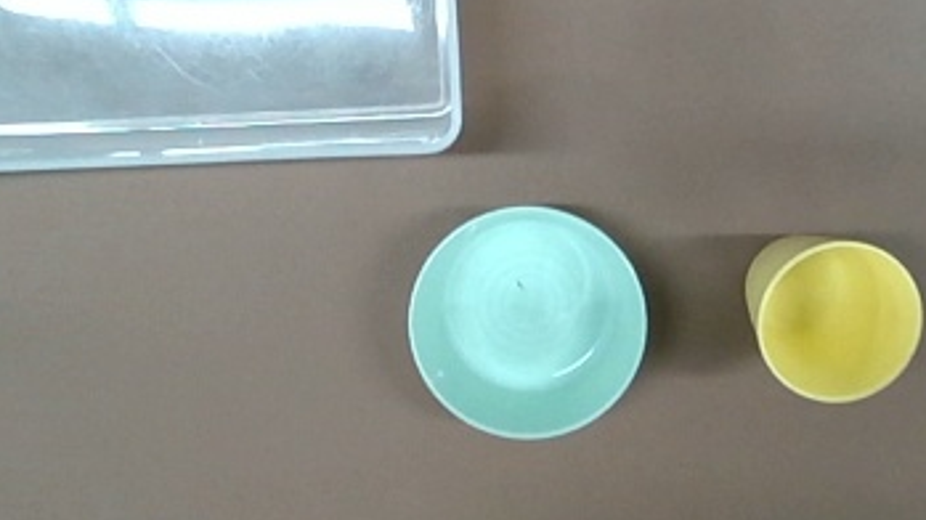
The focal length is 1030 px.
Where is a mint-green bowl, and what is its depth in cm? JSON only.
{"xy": [529, 319], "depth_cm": 56.0}
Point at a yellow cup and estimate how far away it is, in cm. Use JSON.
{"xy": [834, 301], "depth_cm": 54.0}
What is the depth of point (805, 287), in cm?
54.7
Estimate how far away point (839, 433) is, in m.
0.573
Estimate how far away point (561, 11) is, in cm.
53.7
